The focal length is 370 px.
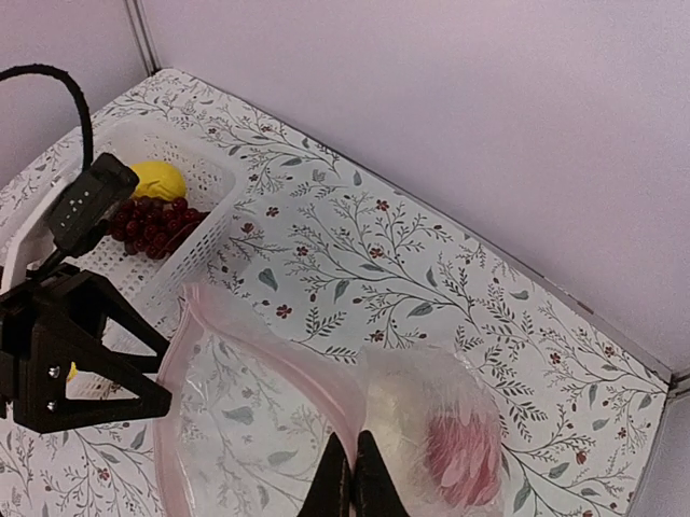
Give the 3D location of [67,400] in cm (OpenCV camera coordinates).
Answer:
(-14.4, 7.4, 14.1)

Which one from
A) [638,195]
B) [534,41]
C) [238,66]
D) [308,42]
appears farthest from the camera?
[238,66]

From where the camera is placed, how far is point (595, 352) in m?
0.386

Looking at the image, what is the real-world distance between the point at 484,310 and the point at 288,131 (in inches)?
15.63

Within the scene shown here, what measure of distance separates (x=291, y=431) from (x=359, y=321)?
141 mm

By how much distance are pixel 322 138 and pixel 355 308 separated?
0.943 ft

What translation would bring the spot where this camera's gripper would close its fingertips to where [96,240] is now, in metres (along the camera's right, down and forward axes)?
(-0.140, -0.061, 0.078)

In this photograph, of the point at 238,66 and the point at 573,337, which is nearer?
the point at 573,337

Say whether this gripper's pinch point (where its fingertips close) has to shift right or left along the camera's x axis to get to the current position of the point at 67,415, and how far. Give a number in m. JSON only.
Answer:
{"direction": "left", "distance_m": 0.140}

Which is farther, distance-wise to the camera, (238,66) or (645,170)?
(238,66)

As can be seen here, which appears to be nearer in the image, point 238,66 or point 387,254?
point 387,254

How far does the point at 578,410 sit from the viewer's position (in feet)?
1.144

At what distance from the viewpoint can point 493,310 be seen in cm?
41.4

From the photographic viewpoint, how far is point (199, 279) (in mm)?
422

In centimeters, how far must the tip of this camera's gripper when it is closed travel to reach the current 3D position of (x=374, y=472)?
2.4

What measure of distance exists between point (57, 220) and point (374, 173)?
0.457 meters

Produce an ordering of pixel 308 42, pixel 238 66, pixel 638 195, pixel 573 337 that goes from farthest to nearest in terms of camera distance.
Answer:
pixel 238 66 → pixel 308 42 → pixel 573 337 → pixel 638 195

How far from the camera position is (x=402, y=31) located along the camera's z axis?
346mm

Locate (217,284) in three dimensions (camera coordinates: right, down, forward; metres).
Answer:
(-0.154, 0.034, 0.419)

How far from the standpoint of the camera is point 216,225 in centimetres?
34.2

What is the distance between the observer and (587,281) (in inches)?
16.17

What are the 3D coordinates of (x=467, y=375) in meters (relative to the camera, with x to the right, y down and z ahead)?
(0.132, 0.130, 0.372)

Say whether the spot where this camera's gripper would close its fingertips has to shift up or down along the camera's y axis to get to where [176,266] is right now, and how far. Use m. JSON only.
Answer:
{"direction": "up", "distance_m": 0.043}

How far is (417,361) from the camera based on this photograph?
1.231 feet

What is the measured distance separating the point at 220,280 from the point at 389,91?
1.014 feet

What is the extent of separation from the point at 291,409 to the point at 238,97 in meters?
0.539

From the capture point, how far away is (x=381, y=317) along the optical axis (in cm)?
40.7
